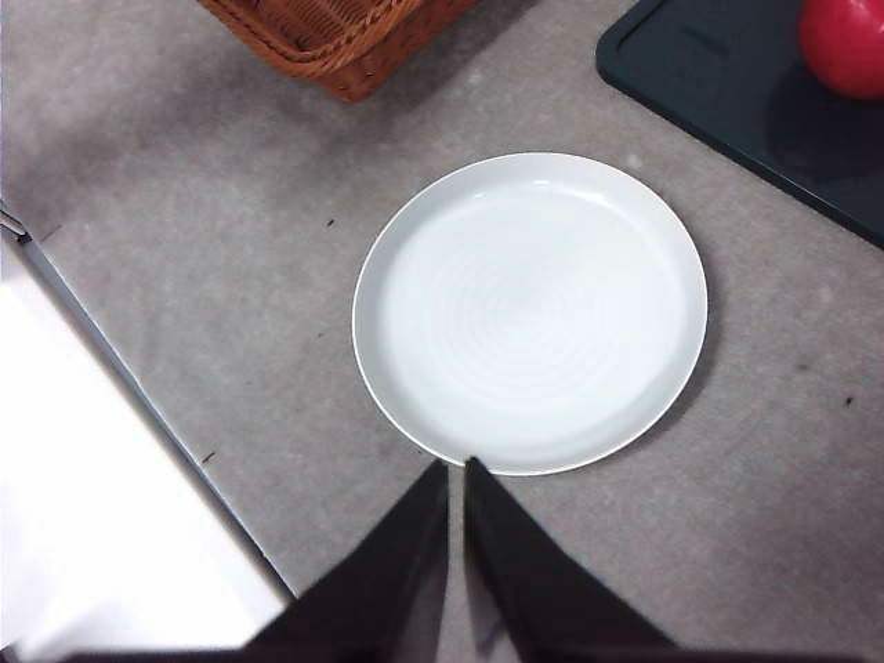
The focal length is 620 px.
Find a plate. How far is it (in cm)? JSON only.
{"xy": [529, 303], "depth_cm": 34.2}
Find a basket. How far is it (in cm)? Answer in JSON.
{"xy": [346, 44], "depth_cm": 36.8}
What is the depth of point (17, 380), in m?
0.398
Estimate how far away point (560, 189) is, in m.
0.362
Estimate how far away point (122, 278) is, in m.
0.413
